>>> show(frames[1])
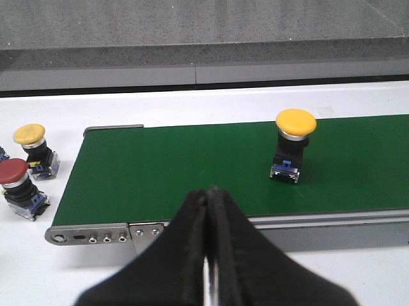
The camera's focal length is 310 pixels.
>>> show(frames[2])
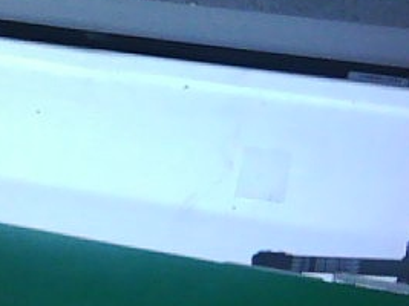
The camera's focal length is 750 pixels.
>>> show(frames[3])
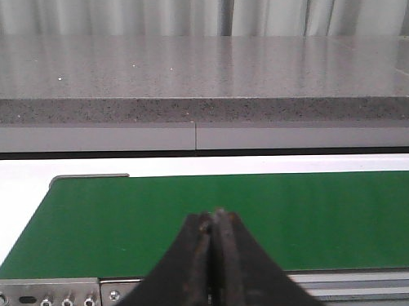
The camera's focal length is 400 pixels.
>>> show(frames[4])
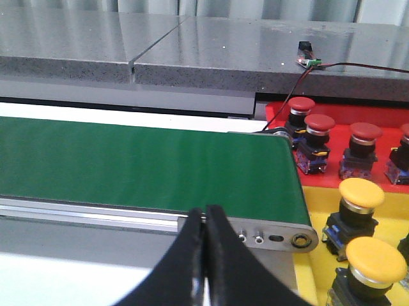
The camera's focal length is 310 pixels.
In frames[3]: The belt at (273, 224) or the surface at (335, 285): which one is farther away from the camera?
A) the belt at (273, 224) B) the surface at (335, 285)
A) the belt at (273, 224)

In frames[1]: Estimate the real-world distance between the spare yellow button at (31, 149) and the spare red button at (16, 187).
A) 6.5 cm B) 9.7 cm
A) 6.5 cm

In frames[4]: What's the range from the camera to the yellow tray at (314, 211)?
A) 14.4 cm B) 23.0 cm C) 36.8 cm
C) 36.8 cm

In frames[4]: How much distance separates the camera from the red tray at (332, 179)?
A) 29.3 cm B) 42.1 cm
B) 42.1 cm

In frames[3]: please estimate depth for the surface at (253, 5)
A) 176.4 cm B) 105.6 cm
B) 105.6 cm

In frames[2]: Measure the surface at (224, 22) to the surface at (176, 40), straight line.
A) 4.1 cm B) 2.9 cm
A) 4.1 cm

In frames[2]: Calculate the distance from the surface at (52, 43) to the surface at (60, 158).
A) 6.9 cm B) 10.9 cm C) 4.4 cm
B) 10.9 cm

